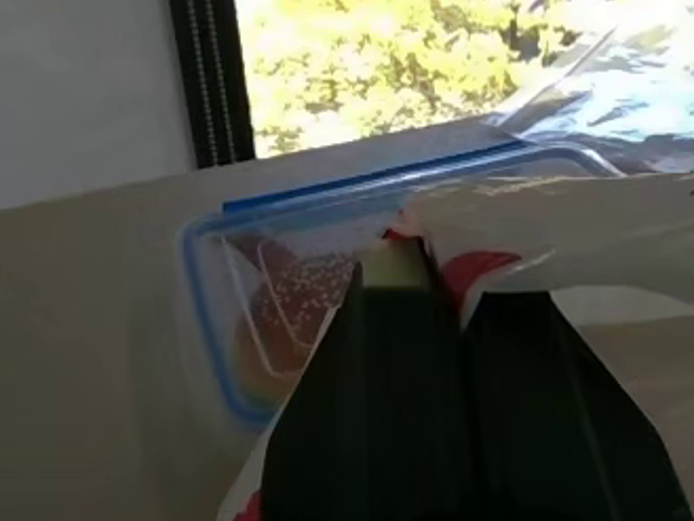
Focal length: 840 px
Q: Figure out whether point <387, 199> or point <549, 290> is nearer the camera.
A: Point <549, 290>
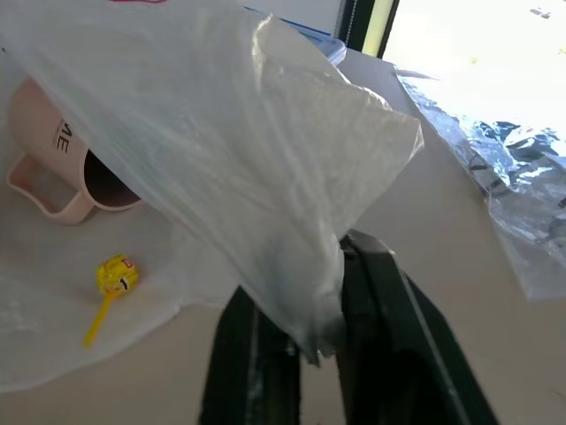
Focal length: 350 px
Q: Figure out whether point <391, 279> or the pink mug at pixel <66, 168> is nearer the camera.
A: Point <391, 279>
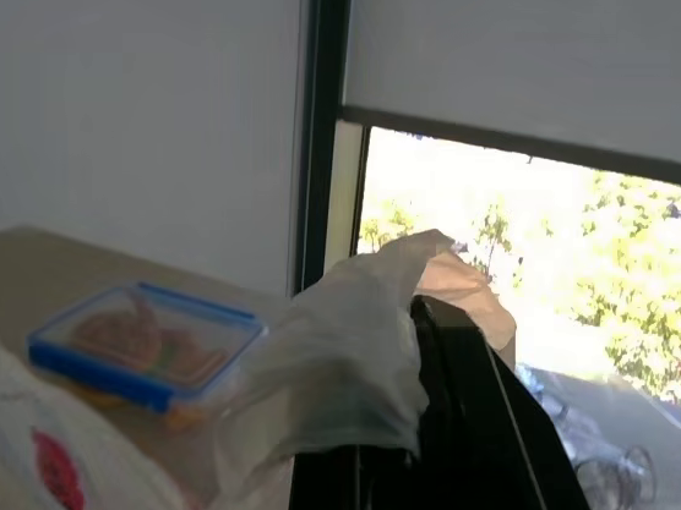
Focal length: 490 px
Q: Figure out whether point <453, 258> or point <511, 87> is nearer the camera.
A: Point <453, 258>
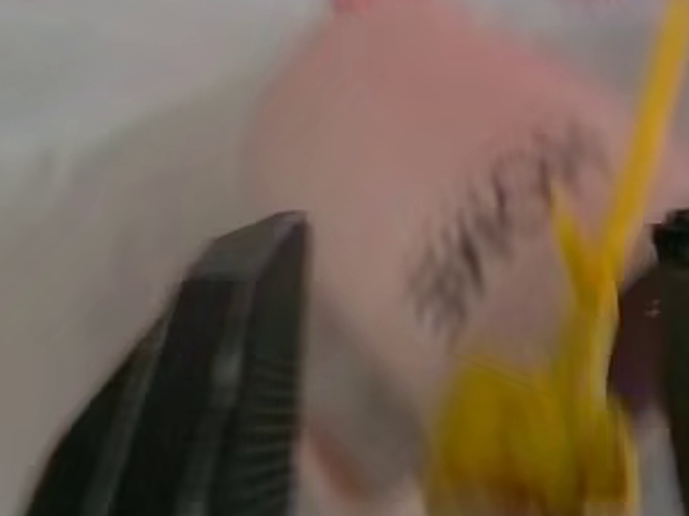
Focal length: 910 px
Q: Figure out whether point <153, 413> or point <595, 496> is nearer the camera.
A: Point <153, 413>
